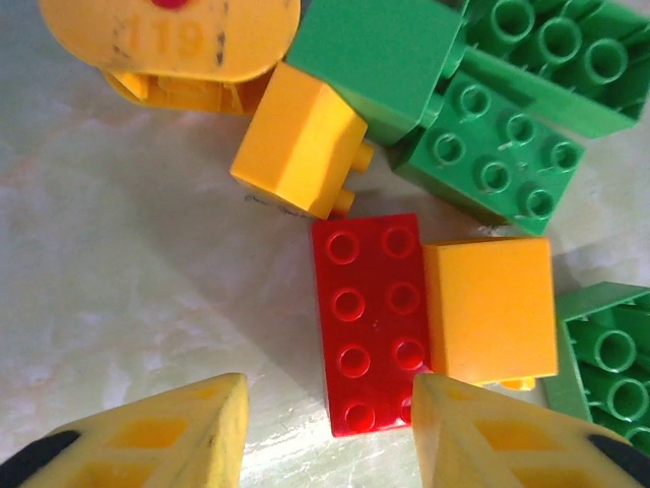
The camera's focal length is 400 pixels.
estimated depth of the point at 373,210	13.5 cm
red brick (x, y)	368,323
